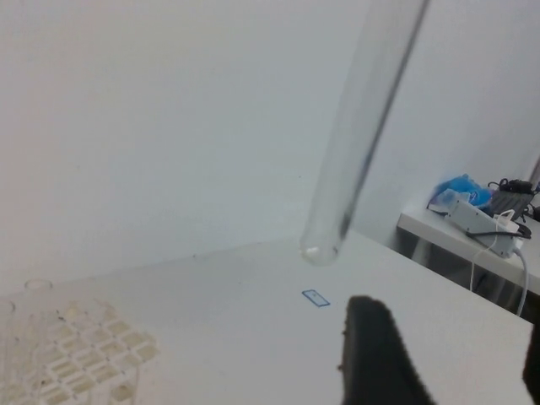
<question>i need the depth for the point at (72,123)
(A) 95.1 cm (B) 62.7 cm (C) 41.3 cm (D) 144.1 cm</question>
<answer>(C) 41.3 cm</answer>
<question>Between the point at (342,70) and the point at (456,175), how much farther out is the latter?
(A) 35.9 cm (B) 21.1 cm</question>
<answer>(A) 35.9 cm</answer>
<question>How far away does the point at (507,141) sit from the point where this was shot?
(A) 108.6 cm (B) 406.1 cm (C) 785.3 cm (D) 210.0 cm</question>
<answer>(A) 108.6 cm</answer>
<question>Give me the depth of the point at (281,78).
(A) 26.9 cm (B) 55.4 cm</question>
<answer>(B) 55.4 cm</answer>
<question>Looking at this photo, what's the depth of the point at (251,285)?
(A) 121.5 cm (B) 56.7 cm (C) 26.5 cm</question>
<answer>(B) 56.7 cm</answer>
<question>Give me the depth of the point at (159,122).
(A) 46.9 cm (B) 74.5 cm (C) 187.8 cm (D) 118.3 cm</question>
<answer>(A) 46.9 cm</answer>
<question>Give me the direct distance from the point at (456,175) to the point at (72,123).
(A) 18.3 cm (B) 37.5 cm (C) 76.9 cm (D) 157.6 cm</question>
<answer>(C) 76.9 cm</answer>
